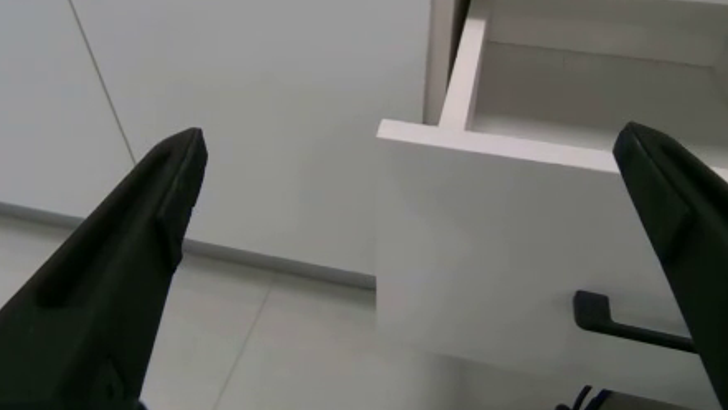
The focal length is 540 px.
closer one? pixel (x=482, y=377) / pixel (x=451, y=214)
Pixel (x=451, y=214) is closer to the camera.

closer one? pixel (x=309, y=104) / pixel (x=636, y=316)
Pixel (x=636, y=316) is closer to the camera.

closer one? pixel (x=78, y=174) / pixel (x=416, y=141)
Pixel (x=416, y=141) is closer to the camera.

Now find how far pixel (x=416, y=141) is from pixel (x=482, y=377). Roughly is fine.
Around 526 millimetres, point to point.

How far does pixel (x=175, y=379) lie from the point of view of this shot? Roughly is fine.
Around 729 millimetres.

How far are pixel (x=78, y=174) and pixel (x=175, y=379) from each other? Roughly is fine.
Somewhere around 296 millimetres.

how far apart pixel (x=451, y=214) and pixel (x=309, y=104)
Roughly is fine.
Looks like 286 millimetres.

